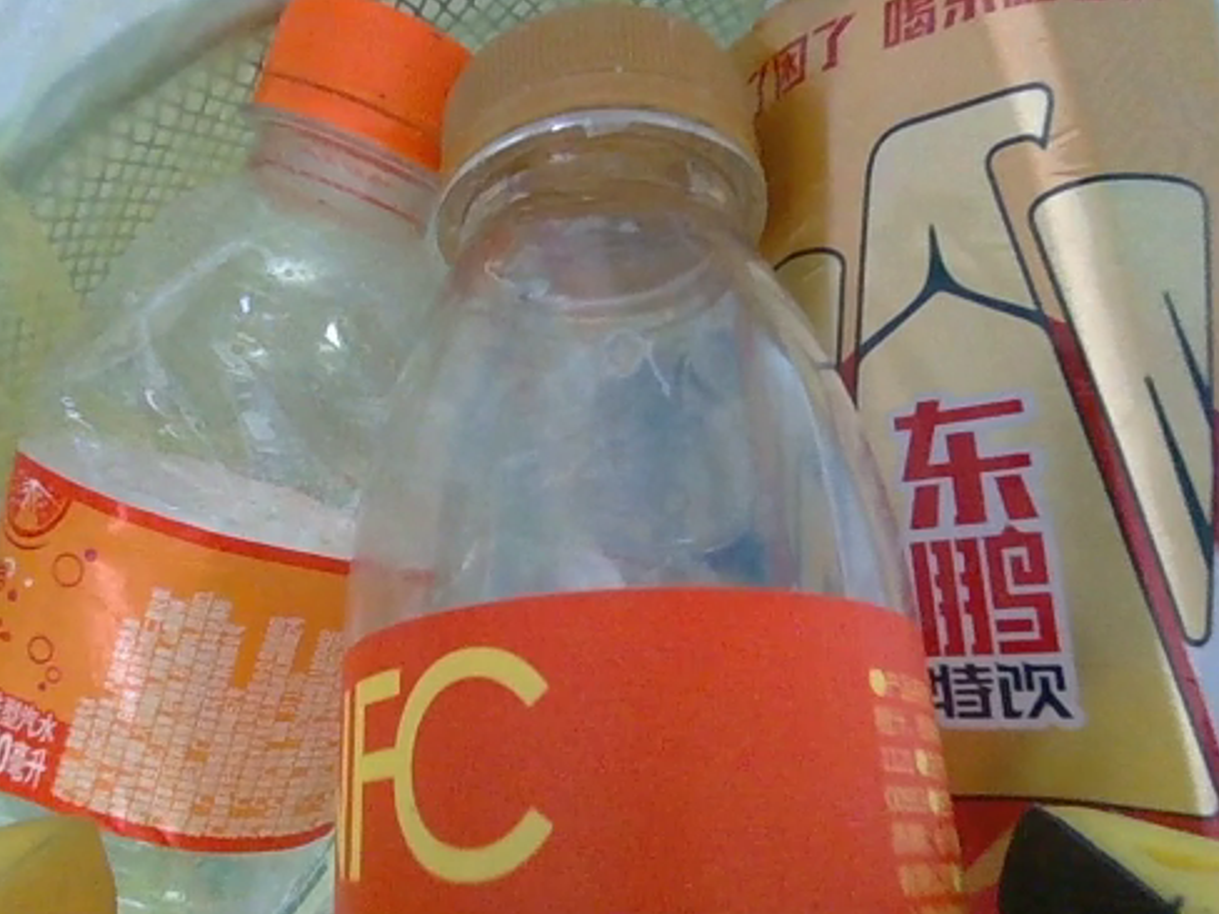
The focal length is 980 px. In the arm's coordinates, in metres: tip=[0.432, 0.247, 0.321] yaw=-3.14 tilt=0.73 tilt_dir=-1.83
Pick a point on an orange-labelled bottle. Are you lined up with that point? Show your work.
Orange-labelled bottle: pixel (630, 842)
Spot straight below the gripper: (558, 865)
Offset right in the image ≈ 0.000 m
Offset up in the image ≈ 0.004 m
Image right, in the arm's axes = (cos(yaw), sin(yaw)) = (cos(-3.14), sin(-3.14)) = (-1.000, -0.002)
Image up, in the arm's axes = (-sin(yaw), cos(yaw)) = (0.002, -1.000)
Move = offset right * image right + offset up * image up = 0.000 * (-1.000, -0.002) + 0.004 * (0.002, -1.000) = (0.000, -0.004) m
Target = tip + move = (0.432, 0.247) + (0.000, -0.004) = (0.432, 0.243) m
Distance to move = sqrt(0.000^2 + (-0.004)^2) = 0.004 m
Lined up (within 0.02 m)? 0.004 < 0.02, so yes
